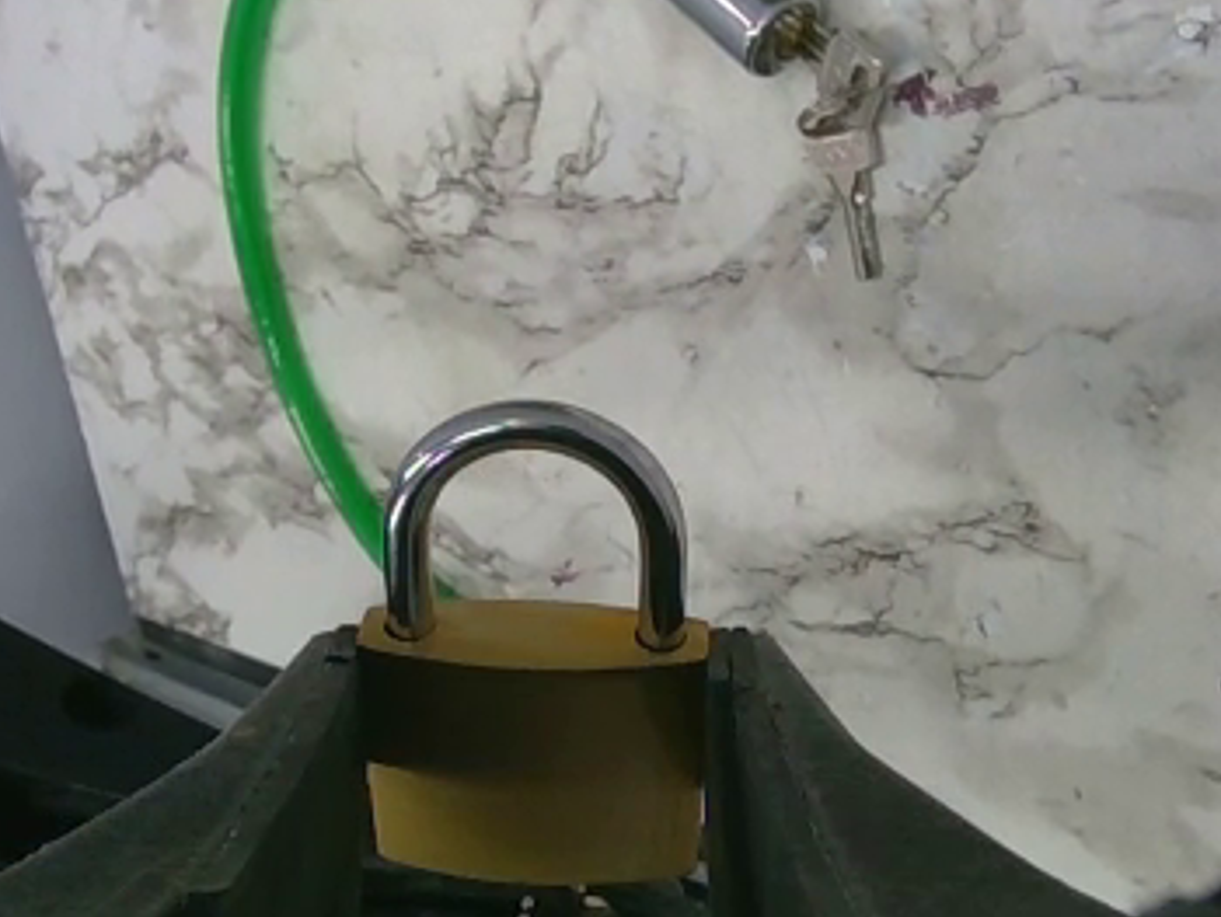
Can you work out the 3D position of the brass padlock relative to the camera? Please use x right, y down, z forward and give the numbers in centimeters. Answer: -0.9, 2.4, 13.7
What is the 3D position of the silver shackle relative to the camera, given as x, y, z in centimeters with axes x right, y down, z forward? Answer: -0.6, -0.6, 12.7
